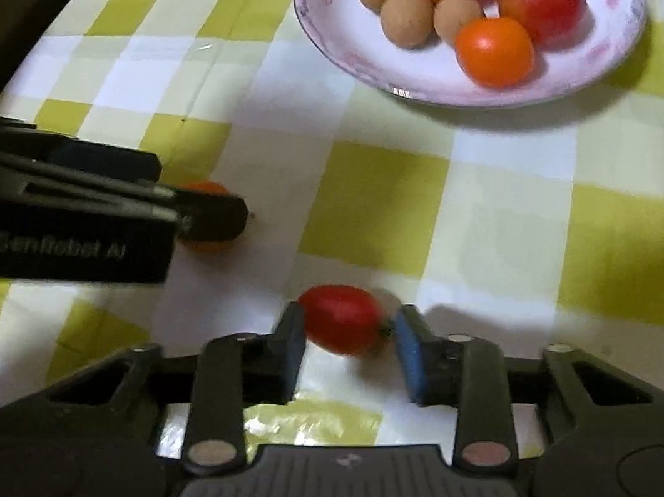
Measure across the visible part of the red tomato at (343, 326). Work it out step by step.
Actual size ≈ 2.2 cm
Opposite edges: (343, 285), (343, 356)
Apparent size = 356 - 285 = 71 px
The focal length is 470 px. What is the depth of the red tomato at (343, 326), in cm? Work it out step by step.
Depth = focal length * actual size / apparent size = 470 * 2.2 / 71 = 14.6 cm
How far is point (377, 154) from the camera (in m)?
0.213
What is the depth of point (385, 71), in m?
0.211
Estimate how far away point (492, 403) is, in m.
0.070
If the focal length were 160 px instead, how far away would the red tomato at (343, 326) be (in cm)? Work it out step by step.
Depth = focal length * actual size / apparent size = 160 * 2.2 / 71 = 5.0 cm
